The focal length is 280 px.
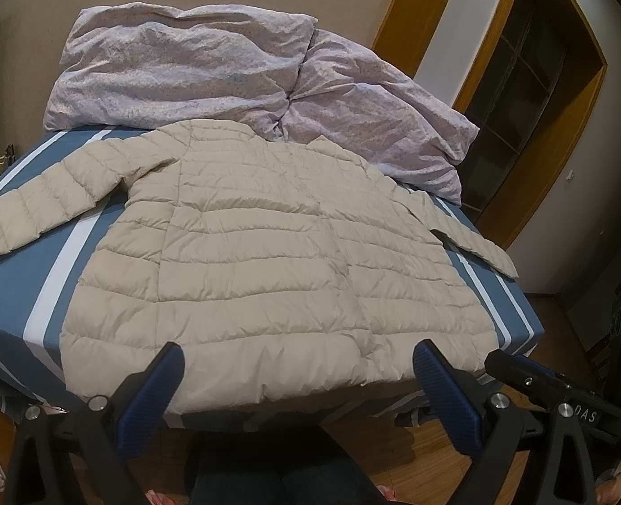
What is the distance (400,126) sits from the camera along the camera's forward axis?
62.7 centimetres

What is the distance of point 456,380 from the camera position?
7.5 cm

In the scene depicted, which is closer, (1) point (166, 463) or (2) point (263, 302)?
(2) point (263, 302)

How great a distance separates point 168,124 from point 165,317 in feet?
1.614

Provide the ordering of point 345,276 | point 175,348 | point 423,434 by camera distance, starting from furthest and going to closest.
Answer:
point 423,434 → point 345,276 → point 175,348

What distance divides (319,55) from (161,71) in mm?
376

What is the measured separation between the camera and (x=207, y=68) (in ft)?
1.589

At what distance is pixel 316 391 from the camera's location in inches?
8.03

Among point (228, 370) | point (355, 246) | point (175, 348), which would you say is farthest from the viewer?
point (355, 246)

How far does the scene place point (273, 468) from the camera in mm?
347

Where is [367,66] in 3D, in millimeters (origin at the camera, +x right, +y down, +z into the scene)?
(145, -465, 564)

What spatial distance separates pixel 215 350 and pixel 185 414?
0.201 ft

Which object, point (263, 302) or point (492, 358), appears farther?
point (263, 302)

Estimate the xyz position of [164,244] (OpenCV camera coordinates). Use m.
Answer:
(-0.152, -0.010, 0.259)

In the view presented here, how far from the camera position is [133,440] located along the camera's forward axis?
0.173 feet

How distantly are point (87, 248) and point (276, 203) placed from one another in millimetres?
246

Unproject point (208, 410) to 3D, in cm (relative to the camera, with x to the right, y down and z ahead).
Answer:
(-7.9, 12.2, 17.8)

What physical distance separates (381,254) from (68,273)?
38.5 centimetres

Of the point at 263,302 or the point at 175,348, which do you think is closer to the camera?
the point at 175,348

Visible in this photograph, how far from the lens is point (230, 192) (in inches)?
13.85

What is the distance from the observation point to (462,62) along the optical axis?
2.208 feet

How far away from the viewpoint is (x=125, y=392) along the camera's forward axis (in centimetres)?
6.2

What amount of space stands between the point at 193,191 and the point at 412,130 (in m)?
0.568
